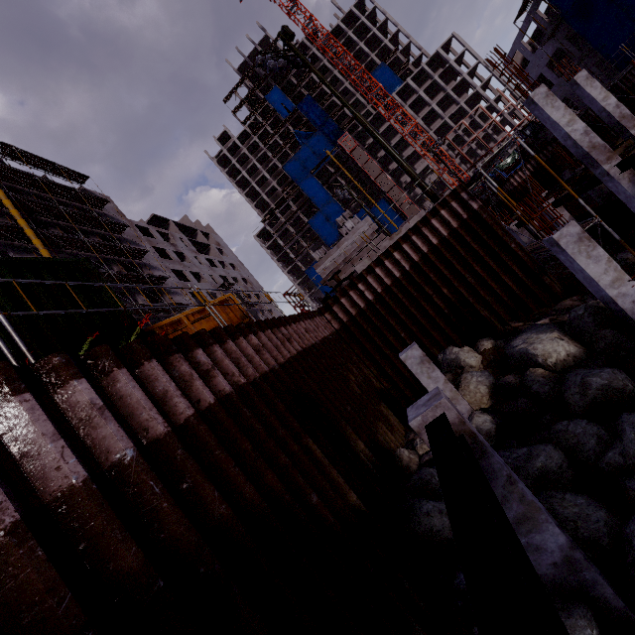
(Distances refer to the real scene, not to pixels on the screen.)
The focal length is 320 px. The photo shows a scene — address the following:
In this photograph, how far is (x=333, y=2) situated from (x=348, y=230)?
9534 centimetres

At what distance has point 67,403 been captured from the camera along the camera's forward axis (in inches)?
118

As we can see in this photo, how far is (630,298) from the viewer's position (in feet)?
25.9

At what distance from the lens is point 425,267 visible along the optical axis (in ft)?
43.7

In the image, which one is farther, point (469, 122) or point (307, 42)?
point (307, 42)

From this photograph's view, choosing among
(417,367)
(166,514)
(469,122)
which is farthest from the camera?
(469,122)

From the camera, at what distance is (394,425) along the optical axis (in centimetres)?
1129

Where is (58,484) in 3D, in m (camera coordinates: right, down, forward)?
(-2.03, 1.31, 2.48)

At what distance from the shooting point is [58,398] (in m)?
2.99

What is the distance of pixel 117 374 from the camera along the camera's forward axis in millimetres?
3566

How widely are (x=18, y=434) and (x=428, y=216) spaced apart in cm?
1372

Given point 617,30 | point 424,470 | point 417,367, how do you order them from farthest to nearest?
point 617,30
point 417,367
point 424,470

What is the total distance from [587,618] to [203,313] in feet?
30.5

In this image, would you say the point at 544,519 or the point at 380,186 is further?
the point at 380,186

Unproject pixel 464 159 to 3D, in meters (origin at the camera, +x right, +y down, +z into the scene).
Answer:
(32.72, -35.14, 70.50)

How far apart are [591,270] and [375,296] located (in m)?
7.41

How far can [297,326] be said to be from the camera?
33.9ft

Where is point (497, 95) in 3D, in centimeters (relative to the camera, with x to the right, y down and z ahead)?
(3687, -4540, 6500)

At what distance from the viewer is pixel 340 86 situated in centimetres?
7944

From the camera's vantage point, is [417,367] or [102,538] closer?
[102,538]

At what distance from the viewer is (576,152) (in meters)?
12.5

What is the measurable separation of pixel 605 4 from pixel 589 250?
3394 cm

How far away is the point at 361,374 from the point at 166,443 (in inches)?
382
